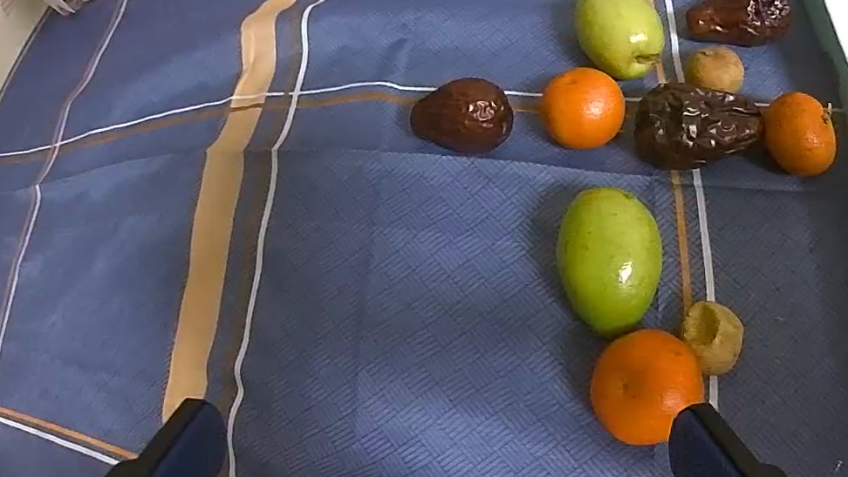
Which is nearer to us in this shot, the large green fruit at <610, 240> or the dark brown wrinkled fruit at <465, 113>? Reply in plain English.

The large green fruit is closer to the camera.

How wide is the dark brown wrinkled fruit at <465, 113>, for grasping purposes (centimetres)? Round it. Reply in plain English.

Close to 3 cm.

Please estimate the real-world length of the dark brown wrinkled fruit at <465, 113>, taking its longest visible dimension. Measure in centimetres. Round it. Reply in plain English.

About 4 cm.

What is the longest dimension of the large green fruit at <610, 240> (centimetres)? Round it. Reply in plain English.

Roughly 5 cm at its longest.

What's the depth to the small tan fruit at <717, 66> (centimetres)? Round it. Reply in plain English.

Around 20 cm.

